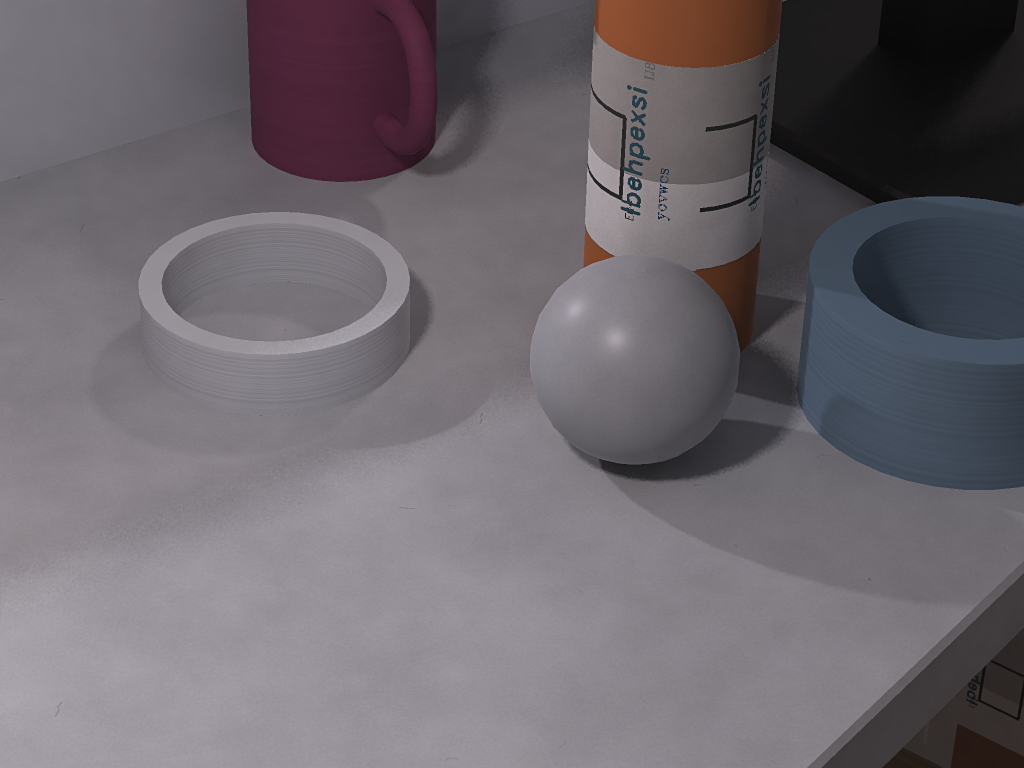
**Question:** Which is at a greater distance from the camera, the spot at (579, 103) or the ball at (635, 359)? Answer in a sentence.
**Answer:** The spot at (579, 103) is deeper.

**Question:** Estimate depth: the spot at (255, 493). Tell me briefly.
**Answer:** Maybe 81.2 centimetres.

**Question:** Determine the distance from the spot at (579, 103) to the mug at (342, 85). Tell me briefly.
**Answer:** About 12.0 centimetres, straight-line.

